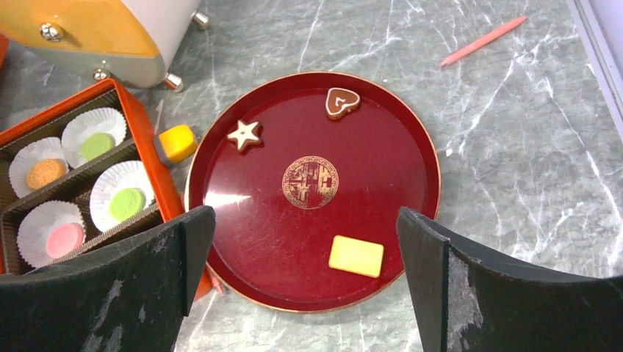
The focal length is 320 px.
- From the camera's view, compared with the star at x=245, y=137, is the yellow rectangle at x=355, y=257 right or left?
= right
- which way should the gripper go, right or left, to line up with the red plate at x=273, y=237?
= left
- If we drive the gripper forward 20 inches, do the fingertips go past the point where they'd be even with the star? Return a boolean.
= true
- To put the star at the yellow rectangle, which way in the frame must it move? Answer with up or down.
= down
